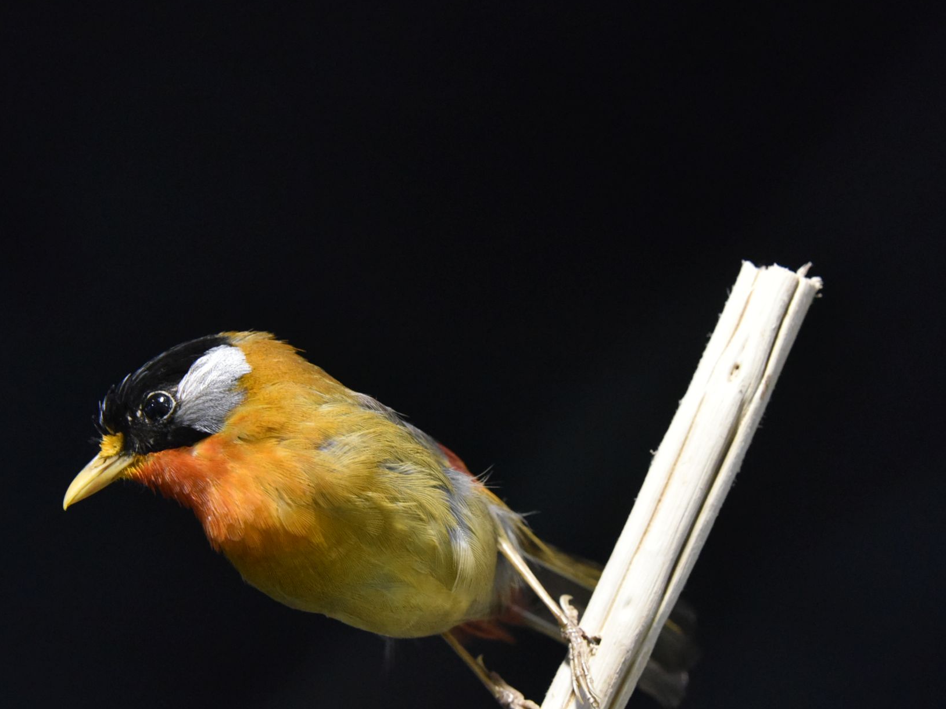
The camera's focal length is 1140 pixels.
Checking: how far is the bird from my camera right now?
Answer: 23.3 cm.
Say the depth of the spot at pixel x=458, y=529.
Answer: 25.4 cm.
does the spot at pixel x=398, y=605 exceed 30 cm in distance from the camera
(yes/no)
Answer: No.
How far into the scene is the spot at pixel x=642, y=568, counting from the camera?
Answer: 24.7 cm.
